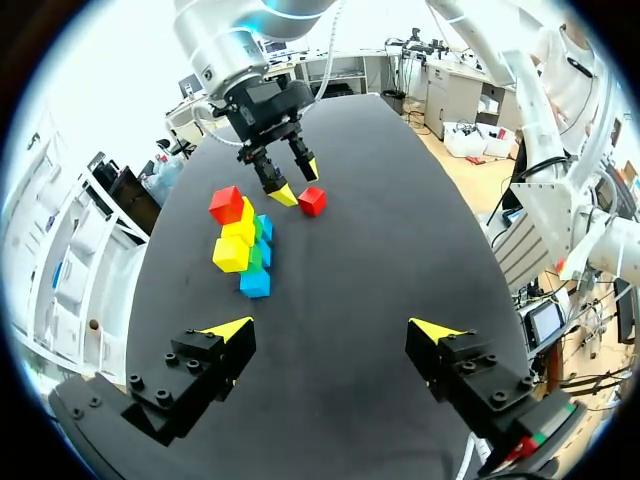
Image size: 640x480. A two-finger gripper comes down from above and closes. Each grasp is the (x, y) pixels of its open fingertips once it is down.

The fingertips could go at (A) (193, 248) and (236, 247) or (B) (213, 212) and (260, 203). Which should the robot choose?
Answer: B

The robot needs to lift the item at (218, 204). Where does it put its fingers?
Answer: [[211, 219], [258, 213]]

